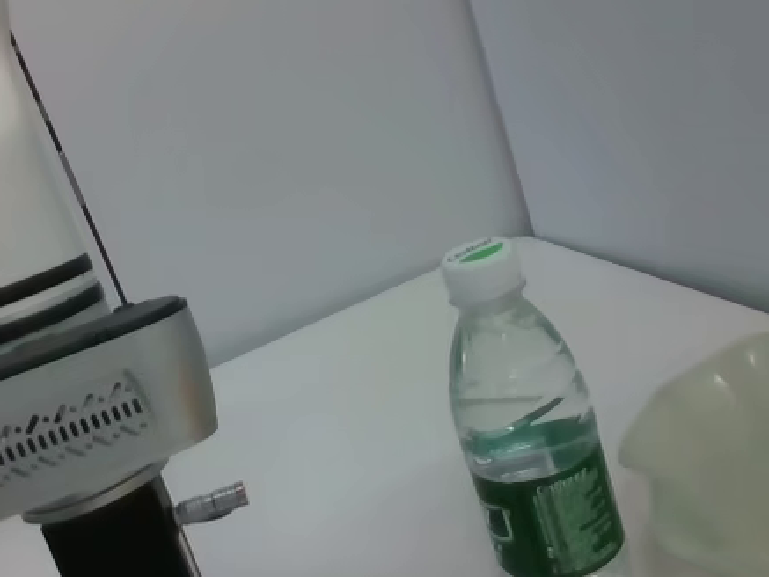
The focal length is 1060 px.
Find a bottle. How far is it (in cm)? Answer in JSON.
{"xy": [535, 477], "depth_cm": 45.6}
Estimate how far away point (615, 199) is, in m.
0.828
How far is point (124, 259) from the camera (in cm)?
88.0
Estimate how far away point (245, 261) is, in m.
0.914
